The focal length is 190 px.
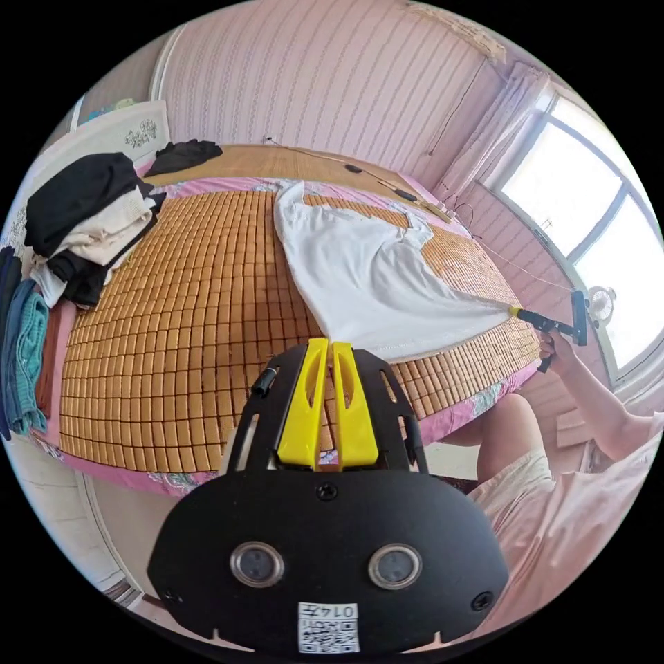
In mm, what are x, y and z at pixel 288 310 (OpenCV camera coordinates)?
(-89, -54, 373)

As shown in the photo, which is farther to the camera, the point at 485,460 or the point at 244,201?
the point at 244,201

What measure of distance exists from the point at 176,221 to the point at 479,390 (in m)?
1.01

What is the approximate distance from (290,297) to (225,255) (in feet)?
0.67

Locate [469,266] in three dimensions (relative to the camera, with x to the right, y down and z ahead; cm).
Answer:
(66.1, -34.9, 77.6)

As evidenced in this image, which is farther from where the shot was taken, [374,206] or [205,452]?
[374,206]

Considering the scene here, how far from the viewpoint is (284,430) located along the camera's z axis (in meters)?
0.07

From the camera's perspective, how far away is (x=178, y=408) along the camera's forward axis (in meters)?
0.23

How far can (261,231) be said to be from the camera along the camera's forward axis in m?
0.47

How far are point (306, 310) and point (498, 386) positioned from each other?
1.981ft

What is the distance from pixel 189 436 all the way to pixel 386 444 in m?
0.30

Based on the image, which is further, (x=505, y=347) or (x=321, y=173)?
(x=321, y=173)

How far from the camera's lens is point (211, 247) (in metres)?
0.40

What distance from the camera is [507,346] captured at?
57.2cm

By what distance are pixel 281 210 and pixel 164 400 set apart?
0.56 m

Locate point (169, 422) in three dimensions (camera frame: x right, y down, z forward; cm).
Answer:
(-25.5, 12.9, 21.9)

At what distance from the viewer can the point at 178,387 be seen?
0.816 feet

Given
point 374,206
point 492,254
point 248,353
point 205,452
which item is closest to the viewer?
point 205,452

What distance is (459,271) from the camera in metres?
0.70

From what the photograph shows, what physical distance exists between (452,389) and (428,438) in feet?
0.44

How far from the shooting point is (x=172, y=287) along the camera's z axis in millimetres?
323

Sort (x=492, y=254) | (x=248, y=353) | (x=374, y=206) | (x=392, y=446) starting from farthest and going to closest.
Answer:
(x=492, y=254) → (x=374, y=206) → (x=248, y=353) → (x=392, y=446)

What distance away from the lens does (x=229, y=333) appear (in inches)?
12.54
